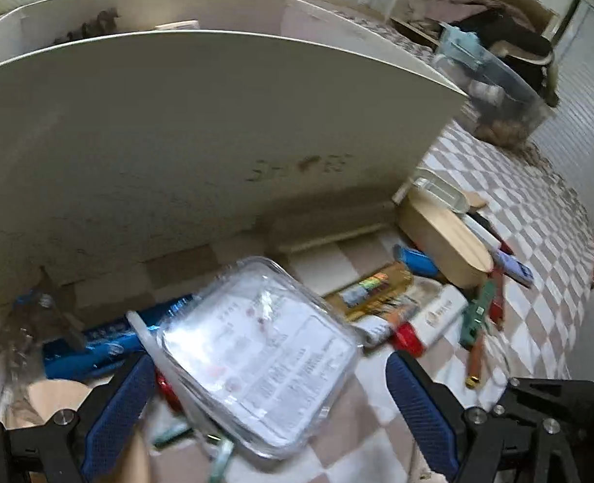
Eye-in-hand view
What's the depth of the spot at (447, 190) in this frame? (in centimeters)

about 26.0 centimeters

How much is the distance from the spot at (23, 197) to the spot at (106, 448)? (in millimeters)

about 91 millimeters

